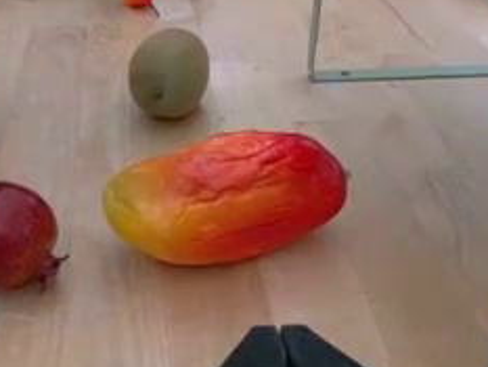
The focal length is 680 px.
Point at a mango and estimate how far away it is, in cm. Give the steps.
Position in the image: (210, 204)
Opposite edges: (120, 236), (336, 161)
Size in pixels = sqrt((336 - 120)^2 + (236 - 161)^2) = 229 px
True size: about 11.4 cm
Depth = focal length * true size / size in pixels = 680 * 11.4 / 229 = 33.9 cm
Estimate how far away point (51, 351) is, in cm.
29.4
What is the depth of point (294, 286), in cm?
33.0
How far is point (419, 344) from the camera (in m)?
0.301
